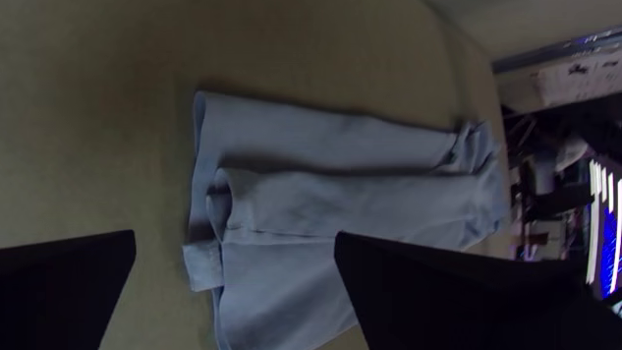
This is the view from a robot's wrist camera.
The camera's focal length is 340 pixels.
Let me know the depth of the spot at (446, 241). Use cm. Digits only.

46.3

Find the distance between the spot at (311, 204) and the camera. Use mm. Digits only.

246

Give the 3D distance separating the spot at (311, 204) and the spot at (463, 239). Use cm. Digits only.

36.6

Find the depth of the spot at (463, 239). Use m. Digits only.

0.502

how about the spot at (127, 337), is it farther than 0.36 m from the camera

Nope

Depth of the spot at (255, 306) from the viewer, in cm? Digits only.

21.9

